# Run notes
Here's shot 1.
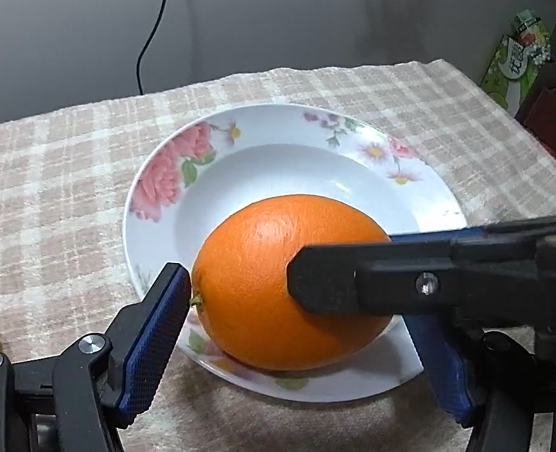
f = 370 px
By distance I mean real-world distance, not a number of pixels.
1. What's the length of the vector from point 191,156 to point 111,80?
Roughly 28.7 centimetres in a straight line.
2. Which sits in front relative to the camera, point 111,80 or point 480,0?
Point 111,80 is closer to the camera.
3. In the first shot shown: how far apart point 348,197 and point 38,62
Around 37.9 centimetres, point to point.
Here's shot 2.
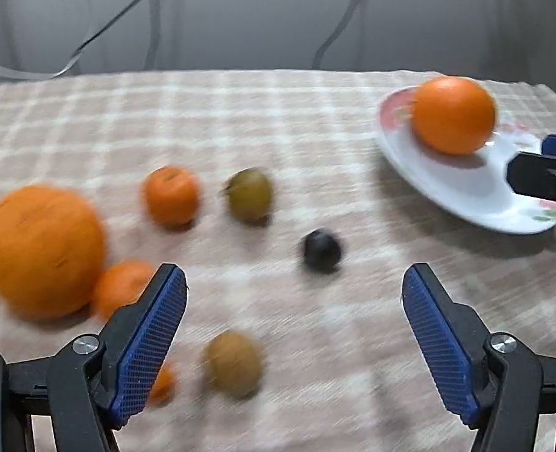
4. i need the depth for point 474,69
Maybe 58.1 centimetres.
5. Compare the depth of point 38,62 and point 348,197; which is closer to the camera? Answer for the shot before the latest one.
Point 348,197 is in front.
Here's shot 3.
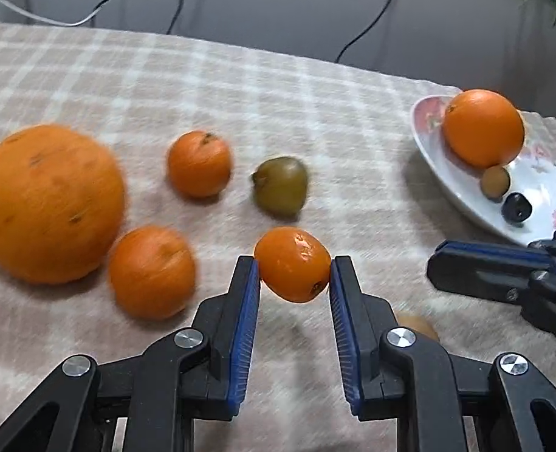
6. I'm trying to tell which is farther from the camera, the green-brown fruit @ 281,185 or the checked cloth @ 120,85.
The checked cloth.
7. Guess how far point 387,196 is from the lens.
25.1 centimetres from the camera.
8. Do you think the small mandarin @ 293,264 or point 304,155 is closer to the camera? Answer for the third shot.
Pretty sure it's the small mandarin @ 293,264.
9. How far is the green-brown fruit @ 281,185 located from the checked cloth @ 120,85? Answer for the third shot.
Just about 15.5 centimetres.
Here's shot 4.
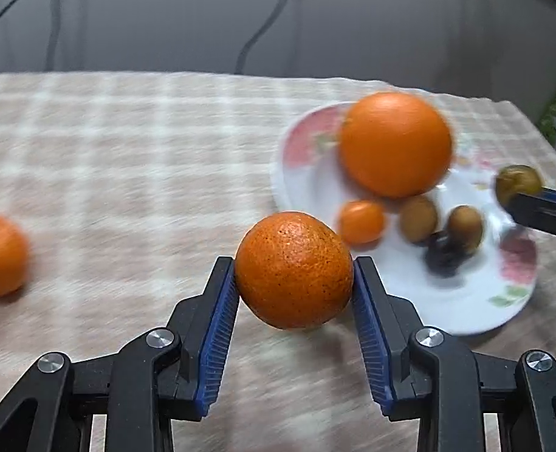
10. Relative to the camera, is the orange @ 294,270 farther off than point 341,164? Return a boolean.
false
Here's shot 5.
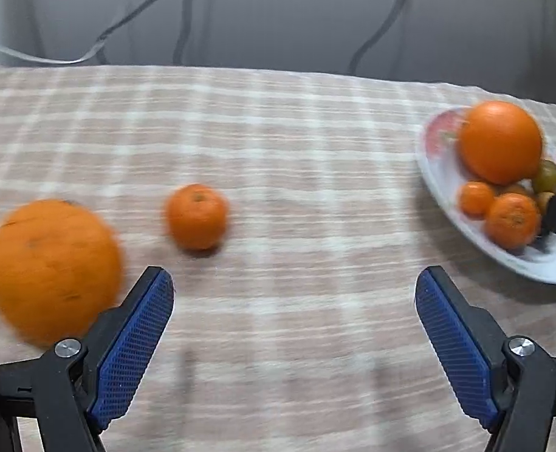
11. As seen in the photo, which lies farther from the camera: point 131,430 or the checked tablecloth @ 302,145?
The checked tablecloth @ 302,145 is deeper.
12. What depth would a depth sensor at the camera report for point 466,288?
21.7 centimetres or so.
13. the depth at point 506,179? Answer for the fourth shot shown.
Its depth is about 19.5 centimetres.
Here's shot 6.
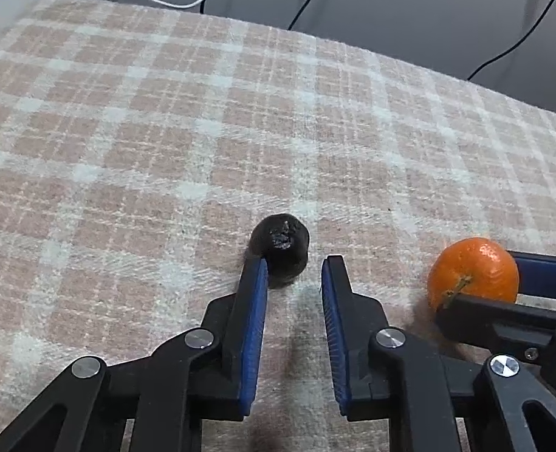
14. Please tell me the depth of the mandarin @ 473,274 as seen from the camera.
Around 12.2 centimetres.
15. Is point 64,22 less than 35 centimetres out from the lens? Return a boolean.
true
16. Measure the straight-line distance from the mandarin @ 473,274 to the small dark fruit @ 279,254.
About 7.1 centimetres apart.
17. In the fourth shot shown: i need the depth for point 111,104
I'd estimate 24.6 centimetres.
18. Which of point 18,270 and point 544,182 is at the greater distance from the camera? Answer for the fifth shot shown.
Point 544,182.
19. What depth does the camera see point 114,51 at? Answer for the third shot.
I'd say 27.5 centimetres.
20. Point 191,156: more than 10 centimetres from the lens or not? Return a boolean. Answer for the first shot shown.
true
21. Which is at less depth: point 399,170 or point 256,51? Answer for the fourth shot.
Going with point 399,170.
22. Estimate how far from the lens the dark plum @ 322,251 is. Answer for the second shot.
Estimated at 20.7 centimetres.
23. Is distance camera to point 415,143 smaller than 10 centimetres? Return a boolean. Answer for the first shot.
false
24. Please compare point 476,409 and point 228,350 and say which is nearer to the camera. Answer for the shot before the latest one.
It's point 476,409.
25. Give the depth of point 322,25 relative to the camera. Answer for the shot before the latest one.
It's roughly 45.3 centimetres from the lens.
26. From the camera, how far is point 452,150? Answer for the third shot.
It's about 29.7 centimetres away.
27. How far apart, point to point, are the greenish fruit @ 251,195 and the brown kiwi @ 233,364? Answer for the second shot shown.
Roughly 10.2 centimetres in a straight line.
